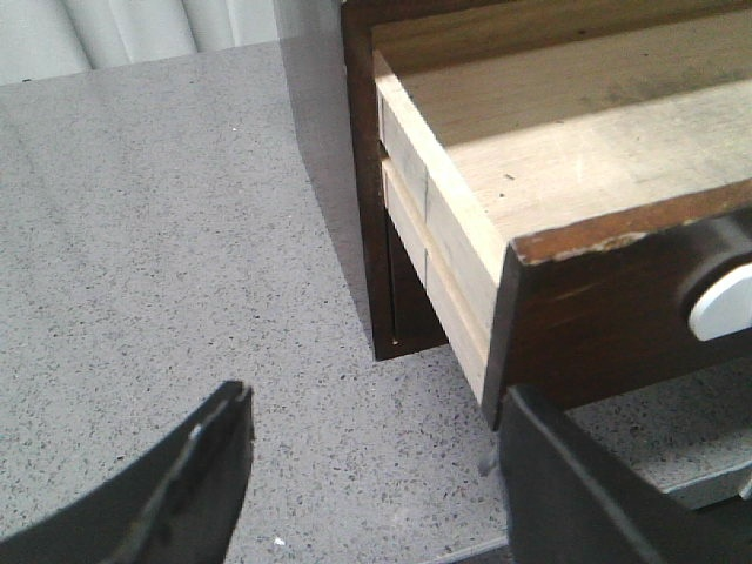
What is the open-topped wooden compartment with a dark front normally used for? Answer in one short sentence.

It is used for storing things.

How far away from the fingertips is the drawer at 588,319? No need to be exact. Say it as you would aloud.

sixty-eight millimetres

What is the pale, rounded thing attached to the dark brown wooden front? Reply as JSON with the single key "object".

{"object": "knob"}

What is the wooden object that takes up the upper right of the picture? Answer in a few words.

An open wooden drawer

